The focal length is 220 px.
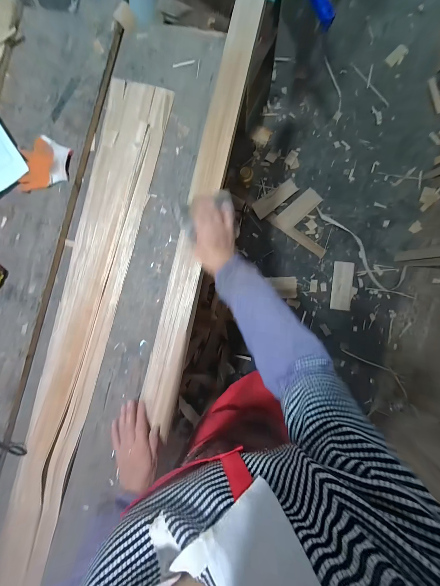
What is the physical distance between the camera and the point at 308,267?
4.273 ft

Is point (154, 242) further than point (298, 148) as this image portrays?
No

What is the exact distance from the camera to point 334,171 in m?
1.341

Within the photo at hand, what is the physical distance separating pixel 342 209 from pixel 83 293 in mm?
1429

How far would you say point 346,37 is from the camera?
1.352 m

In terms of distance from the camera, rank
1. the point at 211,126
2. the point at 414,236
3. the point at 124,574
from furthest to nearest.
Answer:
the point at 414,236 → the point at 211,126 → the point at 124,574

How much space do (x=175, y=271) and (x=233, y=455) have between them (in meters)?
0.341

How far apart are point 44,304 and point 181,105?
0.578 metres

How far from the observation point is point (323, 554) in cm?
15.6

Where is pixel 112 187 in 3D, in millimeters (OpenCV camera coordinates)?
(-253, -250, 512)

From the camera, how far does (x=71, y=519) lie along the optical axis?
1.762 feet

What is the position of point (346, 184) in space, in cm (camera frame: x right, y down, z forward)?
(78.5, -67.0, 134.0)

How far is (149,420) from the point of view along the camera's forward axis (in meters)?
0.472

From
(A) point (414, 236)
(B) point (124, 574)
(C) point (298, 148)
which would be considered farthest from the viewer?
(C) point (298, 148)

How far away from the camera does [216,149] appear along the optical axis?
1.523 feet

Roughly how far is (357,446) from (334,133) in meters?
1.710

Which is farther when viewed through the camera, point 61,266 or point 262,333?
point 61,266

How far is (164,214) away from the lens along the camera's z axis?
50.9cm

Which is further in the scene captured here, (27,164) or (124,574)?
(27,164)

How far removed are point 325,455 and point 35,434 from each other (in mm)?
677

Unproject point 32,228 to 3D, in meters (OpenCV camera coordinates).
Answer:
(-0.455, -0.158, 0.526)

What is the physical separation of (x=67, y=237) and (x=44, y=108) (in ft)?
1.137

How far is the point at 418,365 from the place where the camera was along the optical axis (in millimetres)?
1268
